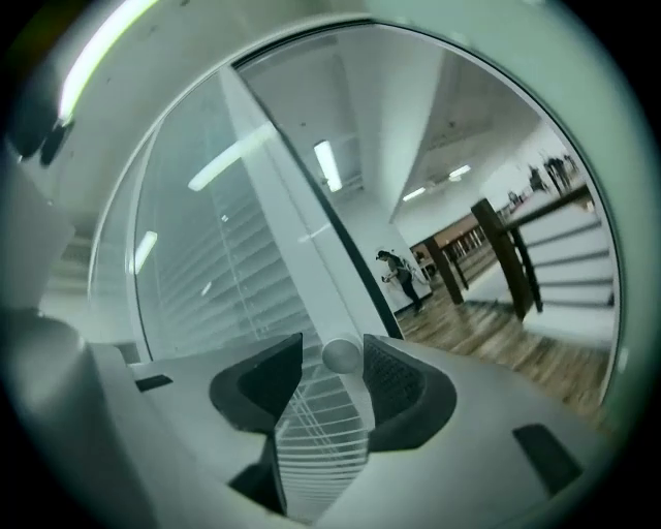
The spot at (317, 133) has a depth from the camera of 2.56 m.
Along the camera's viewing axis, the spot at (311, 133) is 2.53 m out.
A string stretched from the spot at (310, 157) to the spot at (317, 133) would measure 0.51 m.
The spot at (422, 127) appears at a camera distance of 1.37 m.
